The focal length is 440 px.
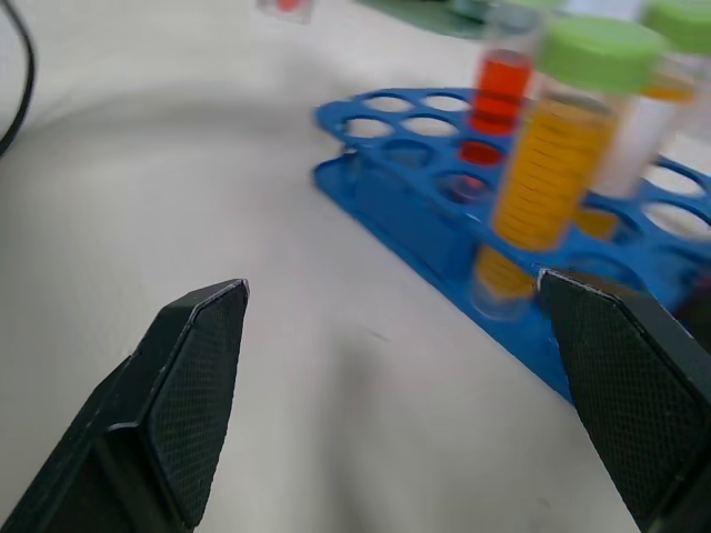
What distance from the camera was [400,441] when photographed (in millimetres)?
149

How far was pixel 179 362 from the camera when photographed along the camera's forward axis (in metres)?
0.064

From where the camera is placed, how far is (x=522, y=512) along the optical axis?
0.126m

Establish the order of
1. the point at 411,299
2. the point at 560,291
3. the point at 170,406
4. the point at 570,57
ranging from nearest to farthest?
1. the point at 170,406
2. the point at 560,291
3. the point at 570,57
4. the point at 411,299

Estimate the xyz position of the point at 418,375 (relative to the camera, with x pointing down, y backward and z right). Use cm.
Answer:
(4.3, -17.1, 2.7)

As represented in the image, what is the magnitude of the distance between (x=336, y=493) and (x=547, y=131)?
0.132 m

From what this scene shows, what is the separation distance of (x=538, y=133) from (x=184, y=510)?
0.140 metres

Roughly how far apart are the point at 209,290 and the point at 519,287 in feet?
0.437

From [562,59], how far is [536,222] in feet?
0.181

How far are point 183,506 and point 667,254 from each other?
18.8 cm

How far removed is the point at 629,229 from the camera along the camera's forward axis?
0.184 metres

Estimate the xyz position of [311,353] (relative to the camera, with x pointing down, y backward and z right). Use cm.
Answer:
(3.5, -17.4, -1.5)

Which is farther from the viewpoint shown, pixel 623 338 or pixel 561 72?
pixel 561 72

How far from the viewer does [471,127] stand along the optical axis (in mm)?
235

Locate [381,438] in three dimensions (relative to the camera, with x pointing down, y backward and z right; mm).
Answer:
(59, -150, 11)

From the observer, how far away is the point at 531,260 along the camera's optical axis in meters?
0.161

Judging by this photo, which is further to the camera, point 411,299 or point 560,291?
point 411,299

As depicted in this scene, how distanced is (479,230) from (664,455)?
0.382 feet

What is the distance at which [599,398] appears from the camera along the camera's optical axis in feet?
0.249

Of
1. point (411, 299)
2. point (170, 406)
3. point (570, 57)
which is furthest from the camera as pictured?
point (411, 299)

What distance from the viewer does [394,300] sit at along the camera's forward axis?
20.1 cm

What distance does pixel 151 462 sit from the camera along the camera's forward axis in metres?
0.057
